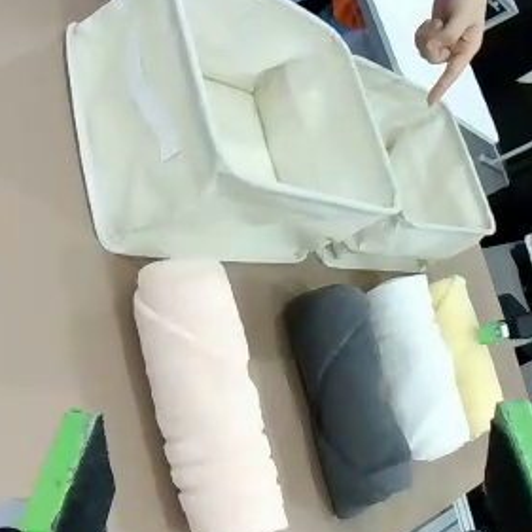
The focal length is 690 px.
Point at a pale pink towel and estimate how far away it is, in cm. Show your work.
Location: (188, 322)
Edges: (156, 413), (255, 390)
Span in pixels = √((255 − 156)² + (413 − 390)²) = 102 px
Actual span ≈ 7.6 cm
Depth = focal length × actual span ÷ span in pixels = 690 × 7.6 ÷ 102 = 51.4 cm
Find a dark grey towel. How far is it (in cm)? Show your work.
Location: (360, 442)
Edges: (317, 289), (377, 503)
Span in pixels = √((377 − 317)² + (503 − 289)²) = 222 px
Actual span ≈ 20.9 cm
Depth = focal length × actual span ÷ span in pixels = 690 × 20.9 ÷ 222 = 65.0 cm
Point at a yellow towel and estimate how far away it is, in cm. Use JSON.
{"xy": [466, 326], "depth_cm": 90.6}
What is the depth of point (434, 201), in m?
0.981
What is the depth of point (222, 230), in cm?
57.1
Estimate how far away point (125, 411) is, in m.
0.482
